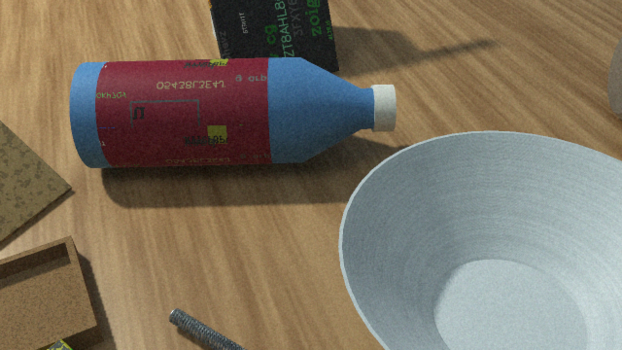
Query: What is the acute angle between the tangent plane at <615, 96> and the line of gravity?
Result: ~0°
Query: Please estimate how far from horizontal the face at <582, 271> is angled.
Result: ~46°
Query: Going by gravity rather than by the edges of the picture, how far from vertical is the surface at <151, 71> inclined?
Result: ~85°
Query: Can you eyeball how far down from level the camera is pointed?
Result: ~42°
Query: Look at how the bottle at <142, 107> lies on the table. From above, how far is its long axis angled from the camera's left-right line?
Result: ~2°
